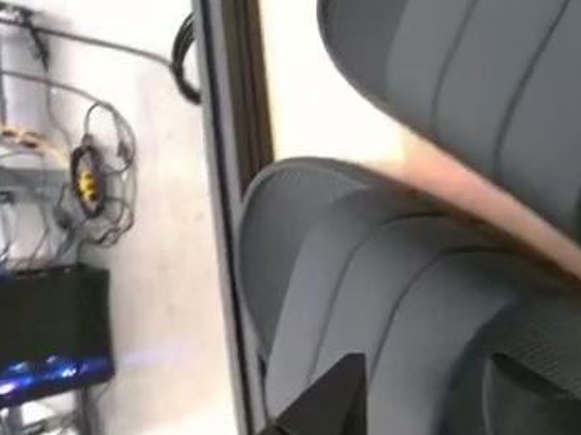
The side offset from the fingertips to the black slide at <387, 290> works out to 0.7 cm left.
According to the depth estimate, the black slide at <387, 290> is 11.7 cm from the camera.
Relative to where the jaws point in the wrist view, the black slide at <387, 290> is 1.3 cm up.
